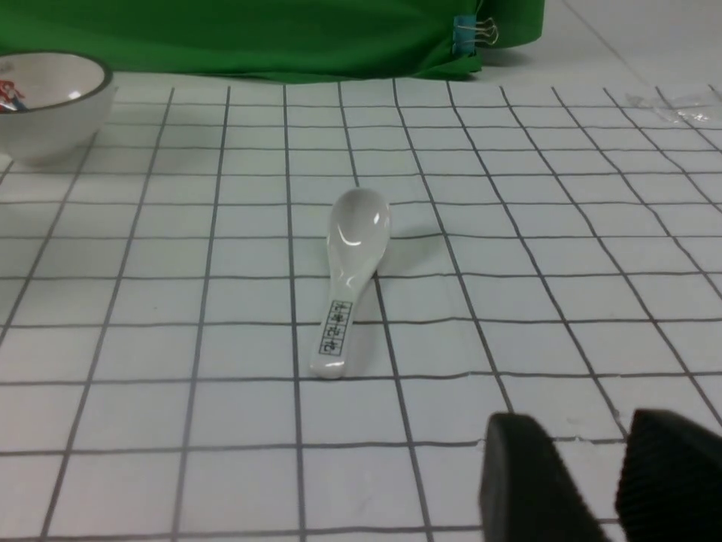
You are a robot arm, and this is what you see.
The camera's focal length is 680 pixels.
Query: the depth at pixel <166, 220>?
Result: Around 42.0 cm.
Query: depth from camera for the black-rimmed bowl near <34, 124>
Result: Around 41.9 cm.
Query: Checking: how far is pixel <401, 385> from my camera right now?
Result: Around 31.8 cm.
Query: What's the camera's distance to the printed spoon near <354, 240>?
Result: Around 38.6 cm.
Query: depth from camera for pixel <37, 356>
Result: Around 31.8 cm.
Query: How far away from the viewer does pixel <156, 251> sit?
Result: Around 39.4 cm.
